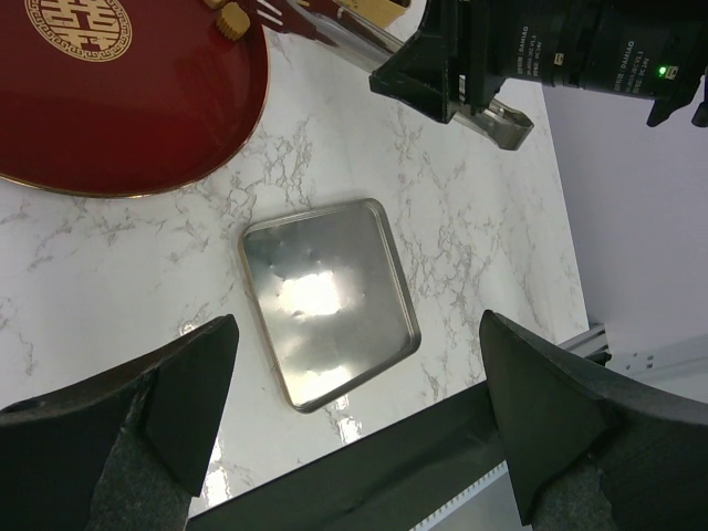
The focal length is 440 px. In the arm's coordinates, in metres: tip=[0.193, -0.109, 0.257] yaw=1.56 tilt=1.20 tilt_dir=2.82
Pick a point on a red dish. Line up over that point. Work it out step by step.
Red dish: at (128, 99)
Going straight down, the gripper lands at: (166, 343)
Error right in the picture ≈ -0.048 m
Error up in the picture ≈ 0.193 m
Picture right, in the arm's axes = (cos(yaw), sin(yaw)) = (cos(1.56), sin(1.56)) = (0.011, 1.000)
Picture up, in the arm's axes = (-sin(yaw), cos(yaw)) = (-1.000, 0.011)
Move = error right * picture right + error up * picture up = -0.048 * (0.011, 1.000) + 0.193 * (-1.000, 0.011) = (-0.194, -0.046) m
Target = tip + move = (0.193, -0.109) + (-0.194, -0.046) = (-0.001, -0.155) m
Distance to move = sqrt((-0.194)^2 + (-0.046)^2) = 0.199 m
Lined up already (within 0.02 m)? 0.199 >= 0.02, so no
